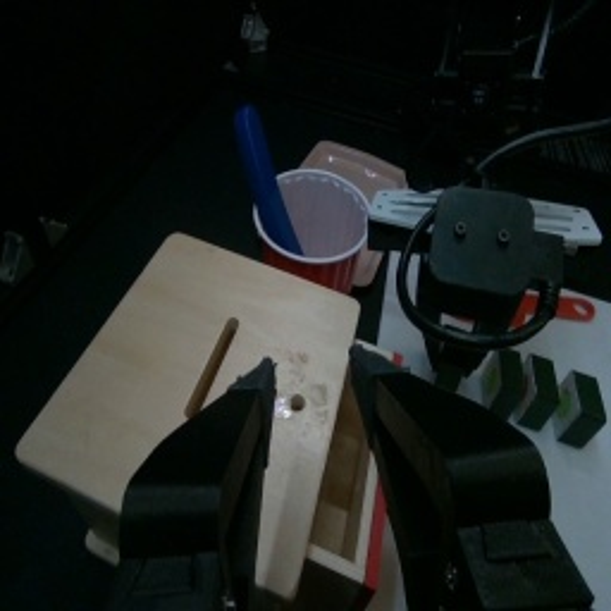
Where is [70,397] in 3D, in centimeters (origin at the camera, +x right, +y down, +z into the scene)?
(-12.6, 3.4, 19.4)

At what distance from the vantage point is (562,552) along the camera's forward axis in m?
0.067

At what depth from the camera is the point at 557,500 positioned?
0.292 meters

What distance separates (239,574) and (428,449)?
0.185 feet

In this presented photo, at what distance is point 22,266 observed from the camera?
35.9 cm

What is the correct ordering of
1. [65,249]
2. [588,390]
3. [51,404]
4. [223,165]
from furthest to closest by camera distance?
1. [223,165]
2. [65,249]
3. [588,390]
4. [51,404]

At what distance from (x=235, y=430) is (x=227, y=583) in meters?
0.025

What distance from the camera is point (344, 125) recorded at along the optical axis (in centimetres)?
61.4

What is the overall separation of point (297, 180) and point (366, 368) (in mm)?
234

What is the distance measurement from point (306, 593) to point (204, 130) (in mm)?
520

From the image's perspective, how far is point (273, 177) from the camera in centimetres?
29.6

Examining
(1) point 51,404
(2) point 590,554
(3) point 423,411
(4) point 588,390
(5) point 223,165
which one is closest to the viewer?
(3) point 423,411

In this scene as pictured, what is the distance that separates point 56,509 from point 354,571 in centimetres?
22.1

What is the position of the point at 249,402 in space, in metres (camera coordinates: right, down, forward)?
(-0.016, 0.019, 0.105)

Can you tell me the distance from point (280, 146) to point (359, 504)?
45.0 cm

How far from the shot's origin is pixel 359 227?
12.55 inches

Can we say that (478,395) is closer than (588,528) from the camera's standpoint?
No

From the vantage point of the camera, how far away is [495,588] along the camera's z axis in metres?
0.064

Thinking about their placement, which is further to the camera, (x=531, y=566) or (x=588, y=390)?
(x=588, y=390)

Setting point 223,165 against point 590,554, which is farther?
point 223,165

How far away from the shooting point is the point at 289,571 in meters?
0.159

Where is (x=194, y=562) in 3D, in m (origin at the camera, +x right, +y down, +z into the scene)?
(-0.021, 0.035, 0.069)

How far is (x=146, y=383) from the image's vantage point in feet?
0.665
